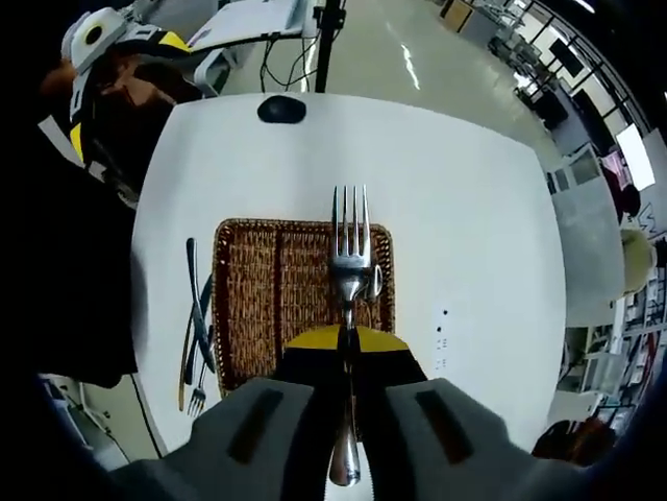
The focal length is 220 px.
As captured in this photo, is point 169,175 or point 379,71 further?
point 379,71

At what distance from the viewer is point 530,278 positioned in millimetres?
421

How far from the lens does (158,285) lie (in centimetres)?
27.9

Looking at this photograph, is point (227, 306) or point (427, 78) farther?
point (427, 78)

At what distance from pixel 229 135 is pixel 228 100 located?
0.381 feet

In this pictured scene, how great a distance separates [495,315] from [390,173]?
0.382 m

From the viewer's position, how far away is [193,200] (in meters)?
0.328

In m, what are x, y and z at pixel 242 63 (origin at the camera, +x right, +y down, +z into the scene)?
(-0.958, -1.578, 1.437)

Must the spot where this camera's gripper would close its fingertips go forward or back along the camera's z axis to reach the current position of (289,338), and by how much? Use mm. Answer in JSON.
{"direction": "forward", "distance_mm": 172}

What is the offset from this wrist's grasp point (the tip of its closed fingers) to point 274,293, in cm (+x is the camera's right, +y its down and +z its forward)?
(-11.8, 3.7, 18.6)

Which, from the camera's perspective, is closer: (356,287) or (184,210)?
(356,287)

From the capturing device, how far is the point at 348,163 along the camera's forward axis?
0.397 metres

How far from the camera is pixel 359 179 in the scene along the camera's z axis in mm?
393

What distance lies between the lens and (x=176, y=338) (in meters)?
0.263

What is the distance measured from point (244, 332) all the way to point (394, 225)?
307mm

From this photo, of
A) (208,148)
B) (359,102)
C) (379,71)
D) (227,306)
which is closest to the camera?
(227,306)

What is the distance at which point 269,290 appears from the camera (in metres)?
0.313

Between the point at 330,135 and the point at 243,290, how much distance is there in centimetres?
32.6

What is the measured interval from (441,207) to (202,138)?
1.684 feet

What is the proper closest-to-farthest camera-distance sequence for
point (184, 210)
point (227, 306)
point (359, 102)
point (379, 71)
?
point (227, 306) → point (184, 210) → point (359, 102) → point (379, 71)

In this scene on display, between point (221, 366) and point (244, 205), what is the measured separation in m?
0.263

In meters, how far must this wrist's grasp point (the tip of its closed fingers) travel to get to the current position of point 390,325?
0.189

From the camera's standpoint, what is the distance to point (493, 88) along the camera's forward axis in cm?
219.0

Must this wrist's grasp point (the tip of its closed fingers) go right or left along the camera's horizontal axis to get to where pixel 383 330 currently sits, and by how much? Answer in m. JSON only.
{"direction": "right", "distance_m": 0.048}

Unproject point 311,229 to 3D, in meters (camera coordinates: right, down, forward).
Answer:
(-0.048, -0.005, 0.313)

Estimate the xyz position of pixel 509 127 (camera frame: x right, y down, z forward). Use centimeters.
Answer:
(204.1, -130.1, 194.9)

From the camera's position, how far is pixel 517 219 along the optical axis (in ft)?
1.495
